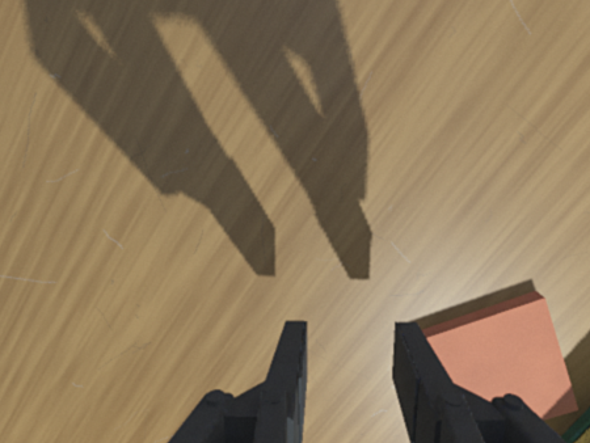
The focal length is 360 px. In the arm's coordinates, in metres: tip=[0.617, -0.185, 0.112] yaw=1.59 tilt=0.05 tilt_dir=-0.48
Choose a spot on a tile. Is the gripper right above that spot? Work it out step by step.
Tile: pixel (508, 354)
Where the gripper would land: (347, 307)
Offset right in the picture: about 0.074 m
Offset up in the picture: about -0.018 m
Picture right, in the arm's axes = (cos(yaw), sin(yaw)) = (cos(1.59), sin(1.59)) = (-0.019, 1.000)
Picture up, in the arm's axes = (-sin(yaw), cos(yaw)) = (-1.000, -0.019)
Move = offset right * picture right + offset up * picture up = 0.074 * (-0.019, 1.000) + (-0.018) * (-1.000, -0.019) = (0.017, 0.074) m
Target = tip + move = (0.617, -0.185) + (0.017, 0.074) = (0.634, -0.111) m
Distance to move = sqrt(0.017^2 + 0.074^2) = 0.076 m
Lined up (within 0.02 m)? 0.076 >= 0.02, so no
